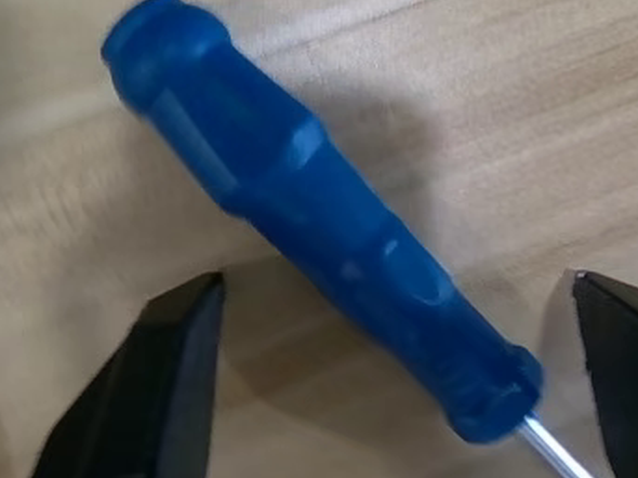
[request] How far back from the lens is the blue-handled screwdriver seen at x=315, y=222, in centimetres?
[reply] Roughly 10.4 centimetres.
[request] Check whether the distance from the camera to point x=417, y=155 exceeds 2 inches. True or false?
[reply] True.
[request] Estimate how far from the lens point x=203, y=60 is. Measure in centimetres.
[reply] Roughly 10.0 centimetres.
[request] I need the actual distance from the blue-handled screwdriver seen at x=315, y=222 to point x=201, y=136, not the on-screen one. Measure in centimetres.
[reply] Roughly 1.9 centimetres.
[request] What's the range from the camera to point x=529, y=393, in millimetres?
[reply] Roughly 111 millimetres.
